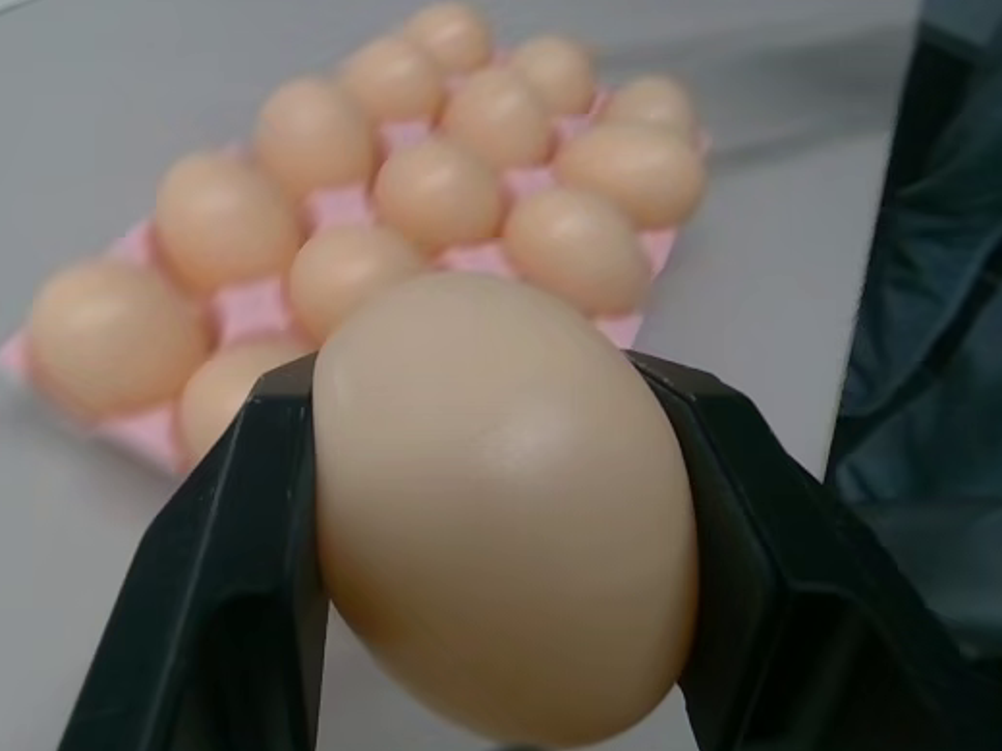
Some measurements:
Measured across, the egg @ [118, 340] comes to 3.7 cm.
Looking through the camera, the egg @ [118, 340] is about 16.8 cm away.
